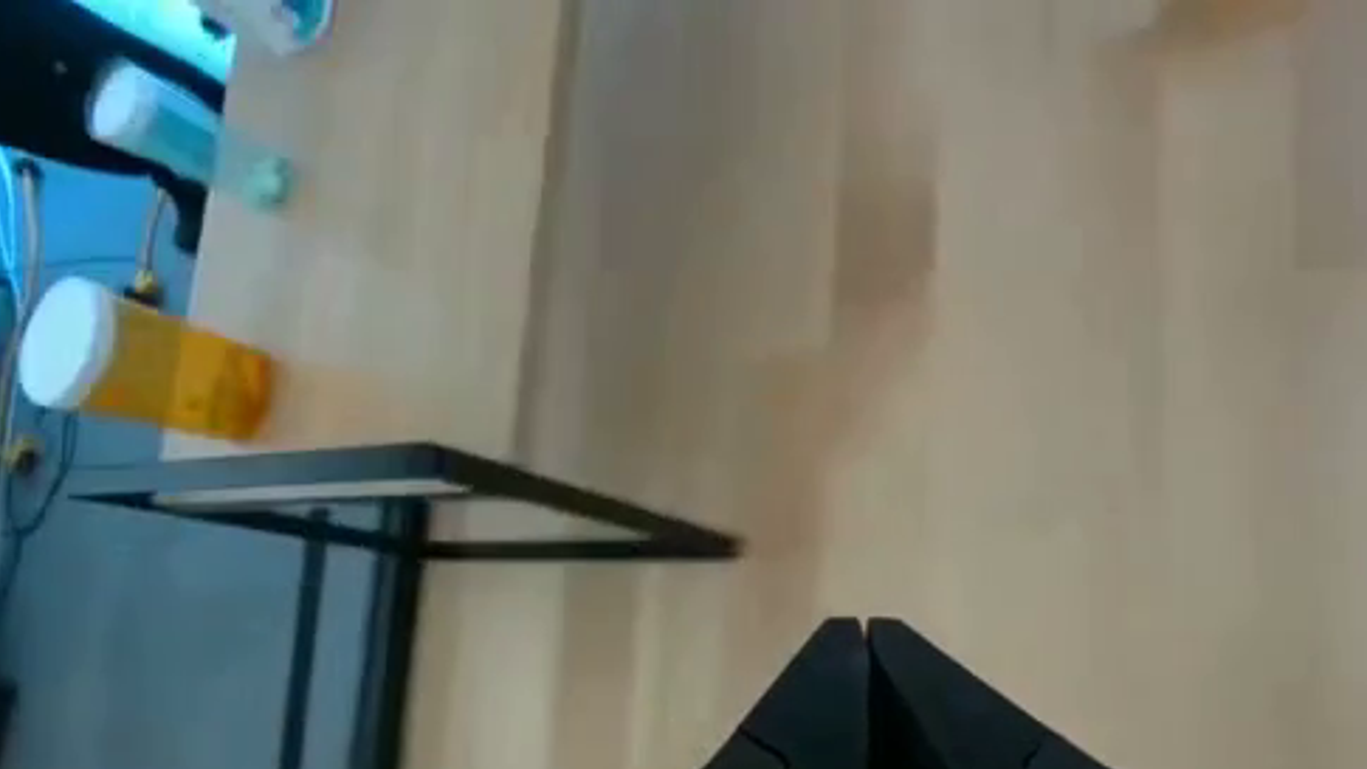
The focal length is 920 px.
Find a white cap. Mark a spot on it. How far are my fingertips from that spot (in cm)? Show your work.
Where the fingertips would meet: at (859, 675), depth ≈ 11.0 cm
White cap: at (69, 336), depth ≈ 30.6 cm
Forward = object depth − fingertip depth = 30.6 − 11.0 = 19.6 cm
Right of the fingertips ≈ -25.0 cm
Down from the fingertips ≈ -8.0 cm
Distance = √(forward² + right² + down²) = √(19.6² + (-25.0)² + (-8.0)²) = 32.8 cm
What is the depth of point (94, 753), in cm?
211.9
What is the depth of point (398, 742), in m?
0.489
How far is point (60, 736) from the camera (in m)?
2.192
